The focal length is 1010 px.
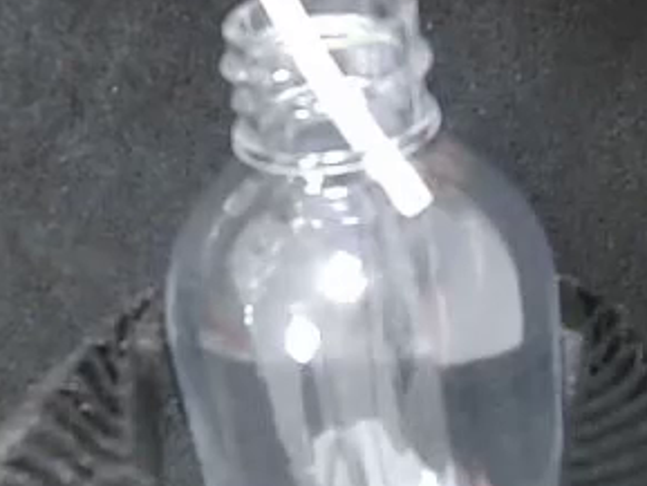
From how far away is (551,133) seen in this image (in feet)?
0.569

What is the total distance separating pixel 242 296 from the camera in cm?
12.3

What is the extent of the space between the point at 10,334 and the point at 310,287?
82 mm

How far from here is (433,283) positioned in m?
0.119

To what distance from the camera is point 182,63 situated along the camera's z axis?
0.173 meters

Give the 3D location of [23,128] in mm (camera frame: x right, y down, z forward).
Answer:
(-51, -20, 175)

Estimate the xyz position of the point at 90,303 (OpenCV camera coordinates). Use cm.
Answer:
(-4.0, 1.0, 18.0)

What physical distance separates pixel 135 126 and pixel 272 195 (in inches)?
2.32

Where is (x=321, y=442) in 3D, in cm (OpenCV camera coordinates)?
(0.0, 2.3, 12.1)

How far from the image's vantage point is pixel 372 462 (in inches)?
4.73

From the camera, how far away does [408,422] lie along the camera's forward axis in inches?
4.69

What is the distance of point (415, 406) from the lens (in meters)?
0.119

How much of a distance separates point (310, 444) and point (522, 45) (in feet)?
0.276

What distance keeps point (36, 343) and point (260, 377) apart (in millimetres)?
73

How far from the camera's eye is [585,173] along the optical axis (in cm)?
17.4

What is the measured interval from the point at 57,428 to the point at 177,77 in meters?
0.079

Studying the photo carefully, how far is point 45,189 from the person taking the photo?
177mm
